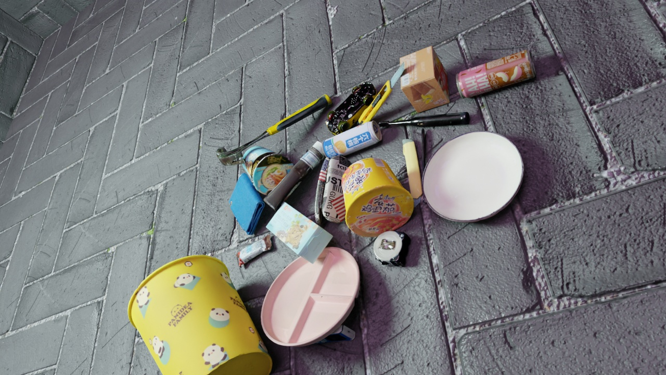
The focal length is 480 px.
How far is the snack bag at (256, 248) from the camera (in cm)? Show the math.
Edge pixels: (237, 261), (271, 239)
Real size across the view ≈ 9.6 cm
Apparent size = sqrt((271 - 237)^2 + (261 - 239)^2) = 40 px
Depth = focal length * real size / apparent size = 480 * 9.6 / 40 = 115.2 cm
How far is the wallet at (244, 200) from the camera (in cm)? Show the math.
Edge pixels: (243, 173), (250, 234)
Real size across the view ≈ 15.6 cm
Apparent size = sqrt((250 - 243)^2 + (234 - 173)^2) = 61 px
Depth = focal length * real size / apparent size = 480 * 15.6 / 61 = 122.8 cm
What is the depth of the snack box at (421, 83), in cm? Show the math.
Edge pixels: (412, 52), (433, 108)
Real size across the view ≈ 13.0 cm
Apparent size = sqrt((433 - 412)^2 + (108 - 52)^2) = 60 px
Depth = focal length * real size / apparent size = 480 * 13.0 / 60 = 104.0 cm
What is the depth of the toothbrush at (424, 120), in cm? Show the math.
Edge pixels: (378, 123), (469, 117)
Real size across the view ≈ 20.0 cm
Apparent size = sqrt((469 - 378)^2 + (123 - 117)^2) = 91 px
Depth = focal length * real size / apparent size = 480 * 20.0 / 91 = 105.5 cm
